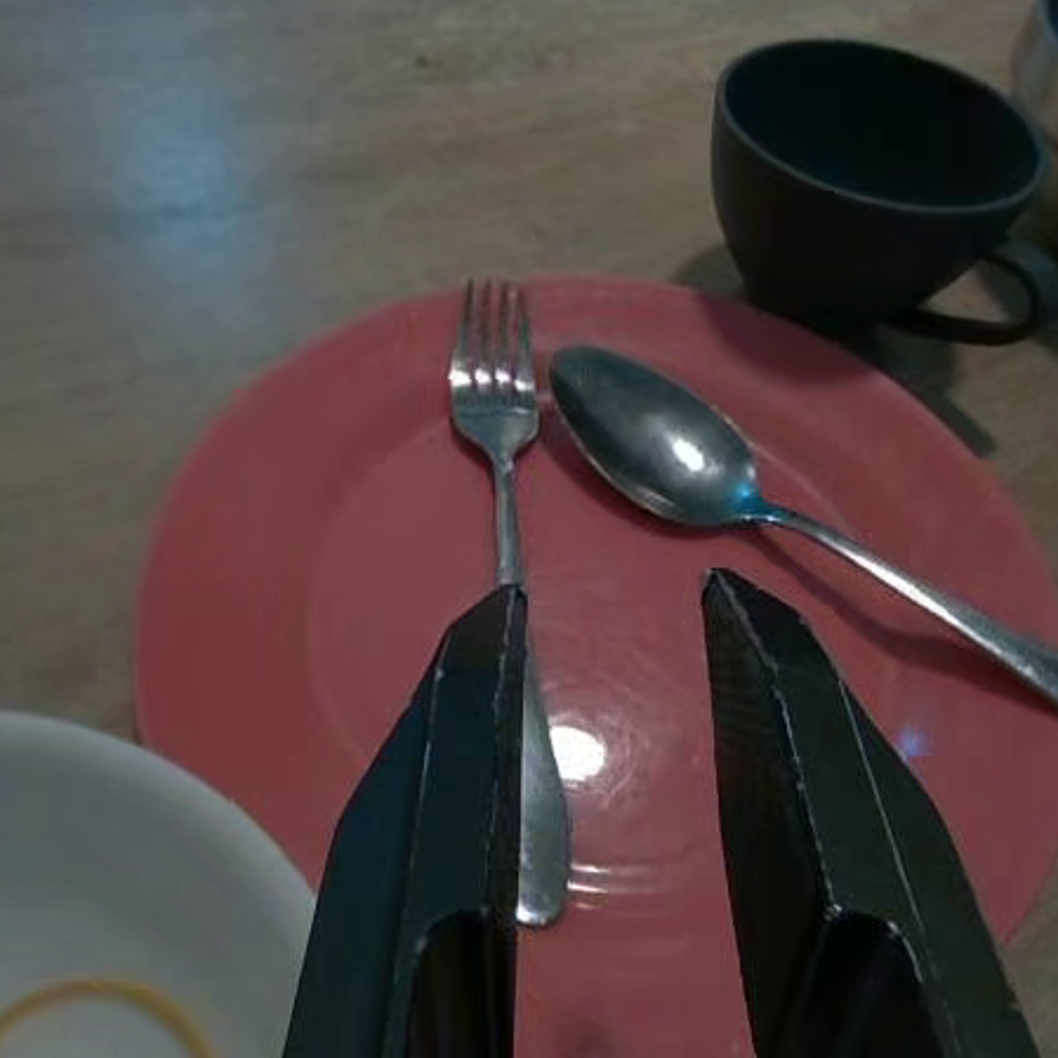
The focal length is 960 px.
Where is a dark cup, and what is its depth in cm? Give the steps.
Position in the image: (823, 239)
Edges: (712, 181), (1029, 198)
Apparent size = √((1029 - 712)² + (198 - 181)²) = 317 px
True size ≈ 8.8 cm
Depth = focal length × true size / apparent size = 960 × 8.8 / 317 = 26.6 cm
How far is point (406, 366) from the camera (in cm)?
27.6
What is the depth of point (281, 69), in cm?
40.1
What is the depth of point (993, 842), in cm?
20.0
